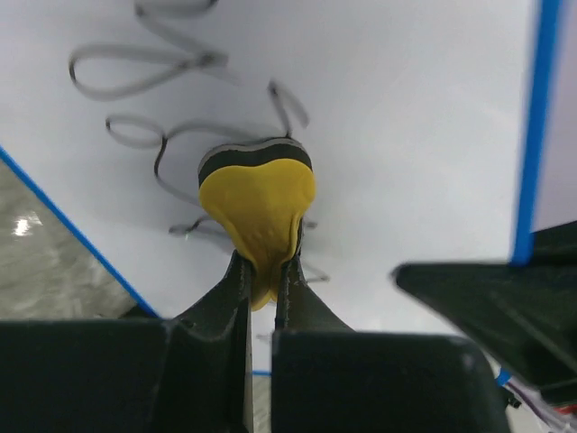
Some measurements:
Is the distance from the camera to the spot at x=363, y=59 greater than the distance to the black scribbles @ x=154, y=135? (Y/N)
N.
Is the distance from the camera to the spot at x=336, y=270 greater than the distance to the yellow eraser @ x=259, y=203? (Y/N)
Y.
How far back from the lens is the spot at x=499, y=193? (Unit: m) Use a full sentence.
The spot at x=499, y=193 has a depth from the camera of 0.118 metres.
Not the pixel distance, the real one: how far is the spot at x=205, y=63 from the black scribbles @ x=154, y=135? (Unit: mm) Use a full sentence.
The distance from the spot at x=205, y=63 to the black scribbles @ x=154, y=135 is 34 millimetres.
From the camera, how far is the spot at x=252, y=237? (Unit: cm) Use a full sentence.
The spot at x=252, y=237 is at a depth of 12.3 centimetres.
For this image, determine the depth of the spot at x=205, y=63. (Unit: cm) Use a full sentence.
In camera coordinates, the spot at x=205, y=63 has a depth of 10.7 centimetres.
